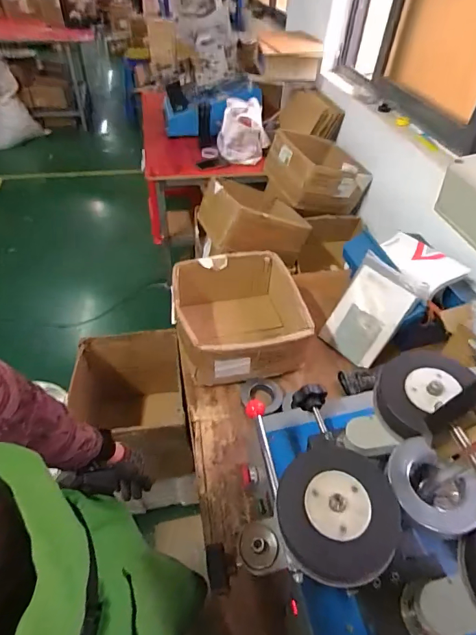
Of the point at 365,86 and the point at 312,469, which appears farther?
the point at 365,86

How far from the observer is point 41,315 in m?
2.079

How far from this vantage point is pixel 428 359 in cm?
53.7

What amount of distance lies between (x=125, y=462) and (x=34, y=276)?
1.924 meters

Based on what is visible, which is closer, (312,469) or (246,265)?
(312,469)

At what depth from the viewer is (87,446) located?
0.551m

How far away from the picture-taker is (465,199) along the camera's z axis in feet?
0.725

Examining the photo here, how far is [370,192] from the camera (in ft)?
4.987

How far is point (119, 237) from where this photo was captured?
2.420m

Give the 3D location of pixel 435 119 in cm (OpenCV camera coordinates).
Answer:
(68.7, -68.7, 130.5)

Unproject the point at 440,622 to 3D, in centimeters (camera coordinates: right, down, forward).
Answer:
(23.0, 34.6, 42.6)

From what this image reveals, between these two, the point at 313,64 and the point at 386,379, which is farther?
the point at 313,64

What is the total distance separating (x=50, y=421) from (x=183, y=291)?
0.708 meters

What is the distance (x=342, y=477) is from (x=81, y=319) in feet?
6.427

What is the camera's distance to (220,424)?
0.932 meters

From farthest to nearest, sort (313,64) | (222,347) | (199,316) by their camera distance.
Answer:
(313,64) > (199,316) > (222,347)

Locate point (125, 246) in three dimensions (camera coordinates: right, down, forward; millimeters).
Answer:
(-716, -452, 2388)

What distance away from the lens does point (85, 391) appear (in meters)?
1.150

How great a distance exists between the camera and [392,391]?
1.769 feet

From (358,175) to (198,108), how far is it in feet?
3.083

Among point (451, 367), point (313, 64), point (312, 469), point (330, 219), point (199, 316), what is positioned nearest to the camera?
point (312, 469)

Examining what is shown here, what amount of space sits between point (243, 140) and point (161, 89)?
566mm

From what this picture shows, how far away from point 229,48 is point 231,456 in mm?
2013
